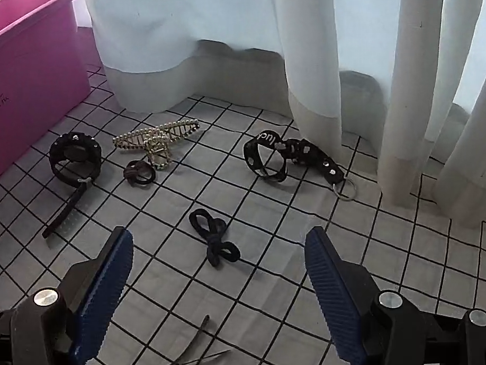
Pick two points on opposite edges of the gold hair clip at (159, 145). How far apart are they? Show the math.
Actual size ≈ 5.1 cm
Opposite edges: (155, 127), (165, 167)
Size in pixels = √((165 − 155)² + (167 − 127)²) = 41 px
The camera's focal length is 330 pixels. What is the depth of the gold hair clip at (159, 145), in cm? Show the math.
Distance from the camera = focal length × actual size / size in pixels = 330 × 5.1 / 41 = 41.0 cm
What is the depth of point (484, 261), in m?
0.258
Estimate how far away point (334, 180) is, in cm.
34.7
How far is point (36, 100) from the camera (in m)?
0.413
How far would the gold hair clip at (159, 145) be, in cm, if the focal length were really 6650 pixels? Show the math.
Distance from the camera = focal length × actual size / size in pixels = 6650 × 5.1 / 41 = 827.2 cm
